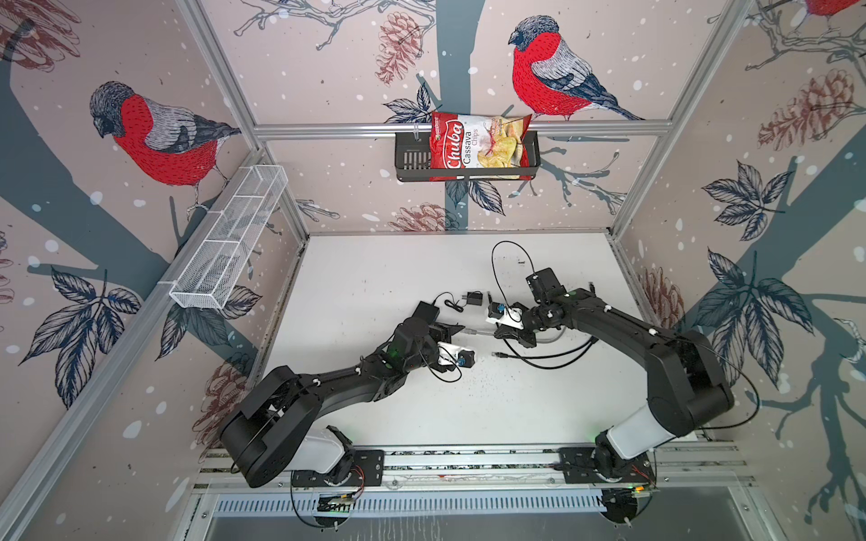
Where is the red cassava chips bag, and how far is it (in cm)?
(459, 140), 90.9 cm
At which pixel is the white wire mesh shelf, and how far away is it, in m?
(205, 279), 0.716 m
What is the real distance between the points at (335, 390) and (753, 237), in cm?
90.3
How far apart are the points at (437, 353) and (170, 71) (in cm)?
84.2
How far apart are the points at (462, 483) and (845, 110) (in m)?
0.991
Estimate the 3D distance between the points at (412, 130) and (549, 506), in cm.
98.2
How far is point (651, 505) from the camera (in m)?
0.699
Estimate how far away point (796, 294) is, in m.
0.630
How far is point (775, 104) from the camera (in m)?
0.662
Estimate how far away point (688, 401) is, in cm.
45.4
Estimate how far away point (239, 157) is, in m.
0.952
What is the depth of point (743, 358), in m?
0.748
